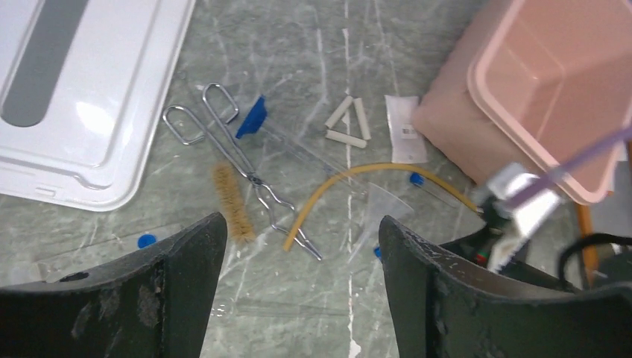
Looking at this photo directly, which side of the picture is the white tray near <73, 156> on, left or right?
left
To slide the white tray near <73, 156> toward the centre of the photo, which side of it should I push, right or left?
left
